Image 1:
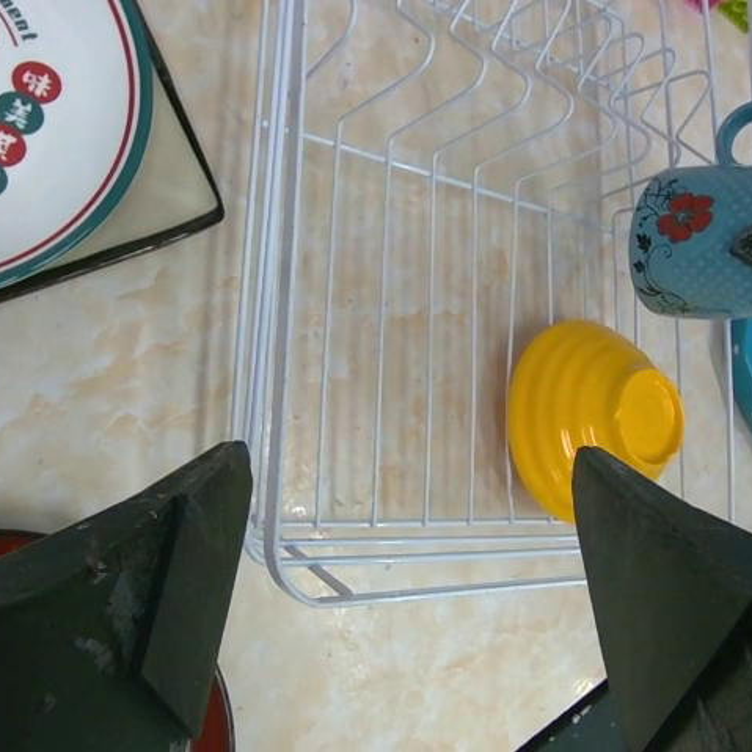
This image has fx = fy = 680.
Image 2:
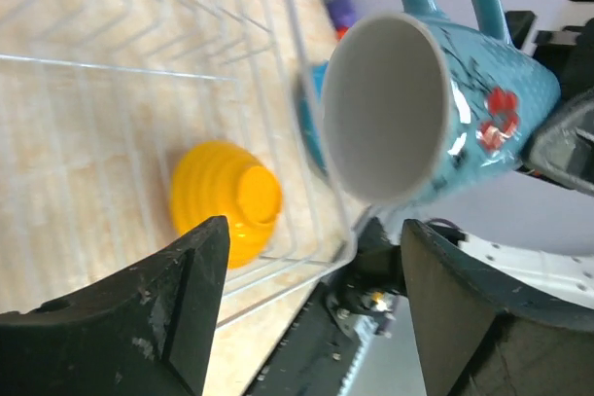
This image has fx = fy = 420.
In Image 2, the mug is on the right.
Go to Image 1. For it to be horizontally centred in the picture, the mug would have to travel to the left.
